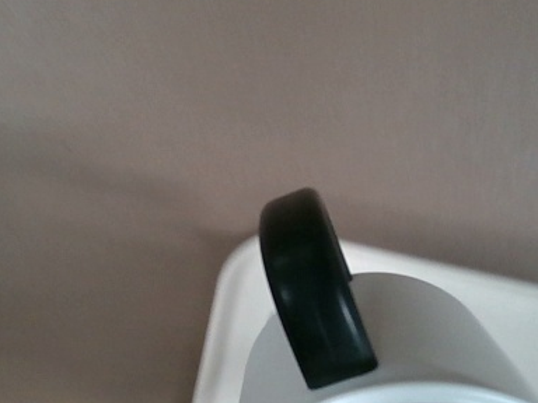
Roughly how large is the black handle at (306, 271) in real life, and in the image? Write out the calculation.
True size: about 4.3 cm
Opposite edges: (282, 197), (343, 380)
Apparent size = sqrt((343 - 282)^2 + (380 - 197)^2) = 193 px
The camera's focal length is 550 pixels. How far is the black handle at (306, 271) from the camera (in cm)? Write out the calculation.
Depth = focal length * true size / apparent size = 550 * 4.3 / 193 = 12.3 cm
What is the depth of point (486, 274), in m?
0.280
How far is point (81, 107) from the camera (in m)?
0.255
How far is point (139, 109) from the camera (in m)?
0.257
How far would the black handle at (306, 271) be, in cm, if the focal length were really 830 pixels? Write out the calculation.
Depth = focal length * true size / apparent size = 830 * 4.3 / 193 = 18.5 cm
